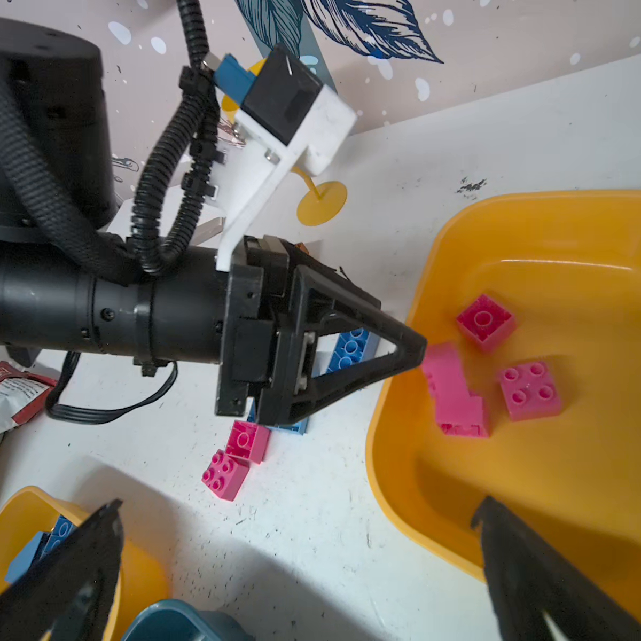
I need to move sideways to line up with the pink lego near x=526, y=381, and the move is 16 centimeters right.
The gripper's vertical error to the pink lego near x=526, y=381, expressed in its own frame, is 7 centimeters down.
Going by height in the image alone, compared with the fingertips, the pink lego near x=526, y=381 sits higher.
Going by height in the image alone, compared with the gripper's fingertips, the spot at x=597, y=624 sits lower.
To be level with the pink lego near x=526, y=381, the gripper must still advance 14 centimeters.
